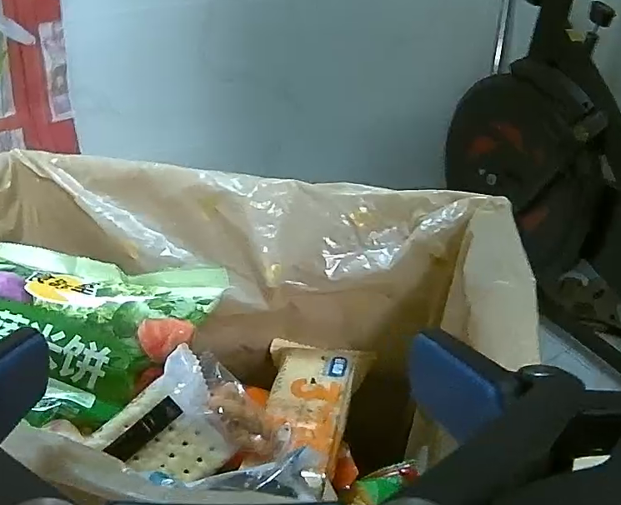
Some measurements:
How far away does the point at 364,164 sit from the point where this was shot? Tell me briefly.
The range from the camera to the point at 364,164 is 58.8 inches.
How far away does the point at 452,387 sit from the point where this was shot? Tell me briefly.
The range from the camera to the point at 452,387 is 4.3 inches.
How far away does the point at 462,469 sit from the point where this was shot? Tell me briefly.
The range from the camera to the point at 462,469 is 2.8 inches.
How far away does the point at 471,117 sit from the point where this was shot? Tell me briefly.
The range from the camera to the point at 471,117 is 55.0 inches.
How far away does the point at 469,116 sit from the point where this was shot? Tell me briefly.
The range from the camera to the point at 469,116 is 55.3 inches.
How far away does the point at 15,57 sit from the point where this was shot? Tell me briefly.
The range from the camera to the point at 15,57 is 28.2 inches.
